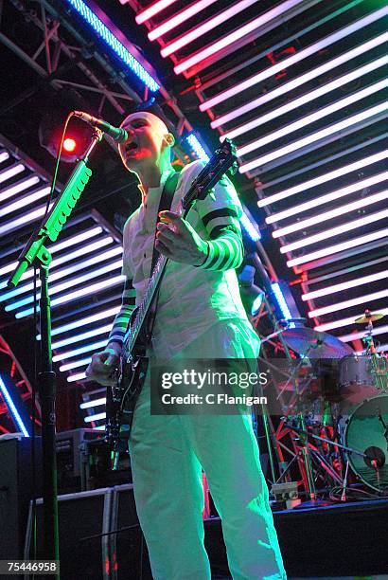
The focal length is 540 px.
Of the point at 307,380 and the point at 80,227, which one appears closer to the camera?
the point at 307,380

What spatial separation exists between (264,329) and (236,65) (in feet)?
9.00

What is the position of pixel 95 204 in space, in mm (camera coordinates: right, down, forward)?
(-1064, -921, 5848)

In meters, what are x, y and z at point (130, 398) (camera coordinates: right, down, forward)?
(-0.22, 0.36, 1.83)

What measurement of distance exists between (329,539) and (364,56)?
4104 mm

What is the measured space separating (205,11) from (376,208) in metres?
2.47

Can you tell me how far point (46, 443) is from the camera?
187 centimetres

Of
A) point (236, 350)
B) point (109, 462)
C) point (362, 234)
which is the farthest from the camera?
point (362, 234)

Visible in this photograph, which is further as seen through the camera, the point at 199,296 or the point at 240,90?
the point at 240,90

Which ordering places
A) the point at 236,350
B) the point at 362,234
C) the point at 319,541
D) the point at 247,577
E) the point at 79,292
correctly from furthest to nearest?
the point at 79,292 > the point at 362,234 > the point at 319,541 > the point at 236,350 > the point at 247,577

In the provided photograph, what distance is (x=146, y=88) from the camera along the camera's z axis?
4.73m

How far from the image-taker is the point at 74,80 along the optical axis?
552 centimetres

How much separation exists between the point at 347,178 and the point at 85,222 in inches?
116

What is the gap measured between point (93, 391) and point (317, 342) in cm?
350

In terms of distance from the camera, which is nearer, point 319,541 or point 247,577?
point 247,577

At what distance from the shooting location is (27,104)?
575 centimetres

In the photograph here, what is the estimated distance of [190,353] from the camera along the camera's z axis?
173 cm

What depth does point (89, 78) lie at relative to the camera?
16.7 ft

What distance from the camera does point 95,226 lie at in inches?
241

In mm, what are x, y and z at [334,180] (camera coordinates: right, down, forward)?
(1406, -1094, 5441)

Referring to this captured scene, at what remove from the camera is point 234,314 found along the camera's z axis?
1.78m

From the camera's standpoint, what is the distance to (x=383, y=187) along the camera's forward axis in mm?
5246

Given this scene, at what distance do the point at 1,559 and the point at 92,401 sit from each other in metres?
3.11
